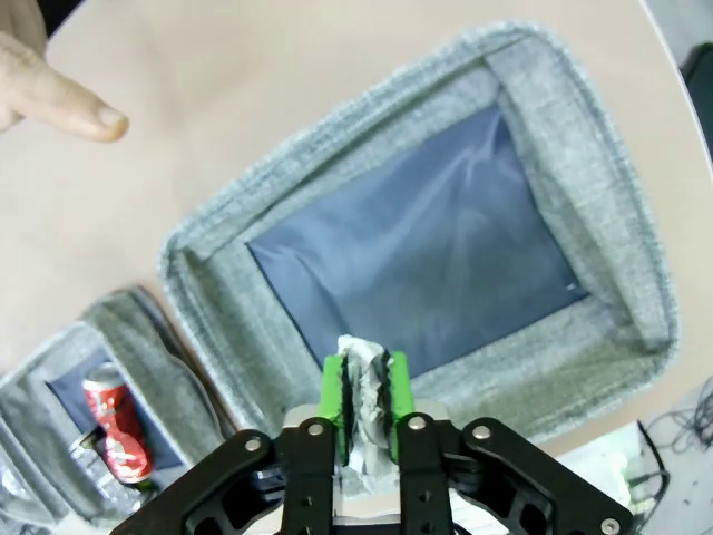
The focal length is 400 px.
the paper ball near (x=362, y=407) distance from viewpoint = 134 mm
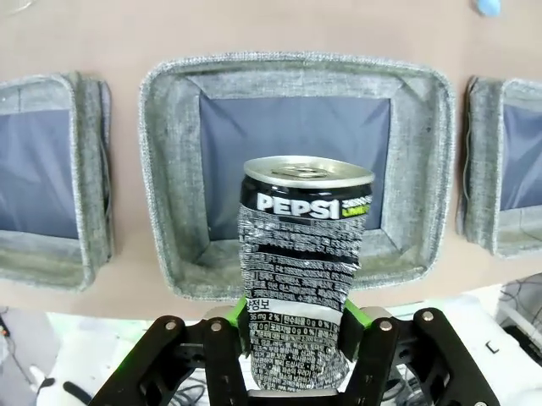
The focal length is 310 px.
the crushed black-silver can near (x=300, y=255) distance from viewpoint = 100 mm
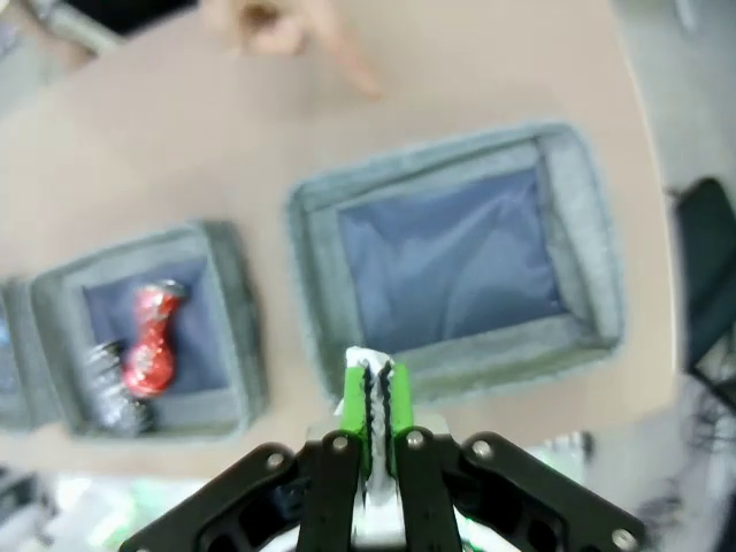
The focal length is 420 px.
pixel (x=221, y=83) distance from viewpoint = 434 mm
